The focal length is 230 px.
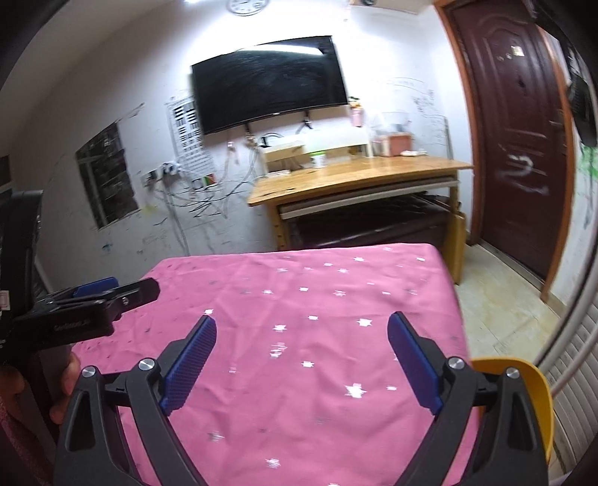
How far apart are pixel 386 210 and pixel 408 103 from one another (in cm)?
96.4

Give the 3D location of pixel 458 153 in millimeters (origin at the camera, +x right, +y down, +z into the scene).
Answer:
(1285, -825, 1406)

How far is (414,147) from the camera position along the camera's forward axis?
1.452m

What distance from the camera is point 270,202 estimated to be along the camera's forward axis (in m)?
0.864

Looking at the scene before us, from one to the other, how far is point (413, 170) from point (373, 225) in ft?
1.077

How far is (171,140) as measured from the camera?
125.9 centimetres

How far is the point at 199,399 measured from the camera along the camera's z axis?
0.167 metres

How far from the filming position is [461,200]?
152.3 cm

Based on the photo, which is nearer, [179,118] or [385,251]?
[385,251]

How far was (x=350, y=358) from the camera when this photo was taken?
0.609 feet

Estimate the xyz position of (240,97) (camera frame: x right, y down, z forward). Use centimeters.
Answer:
(-37.5, -98.7, 115.2)

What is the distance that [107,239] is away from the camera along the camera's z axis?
1.491 meters

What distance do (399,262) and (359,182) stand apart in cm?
66.2

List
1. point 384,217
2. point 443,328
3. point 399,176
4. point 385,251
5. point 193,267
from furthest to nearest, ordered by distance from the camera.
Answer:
point 384,217 > point 399,176 > point 193,267 > point 385,251 > point 443,328

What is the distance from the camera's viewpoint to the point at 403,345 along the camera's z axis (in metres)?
0.090

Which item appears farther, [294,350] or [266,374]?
[294,350]

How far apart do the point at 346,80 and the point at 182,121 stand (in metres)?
1.143
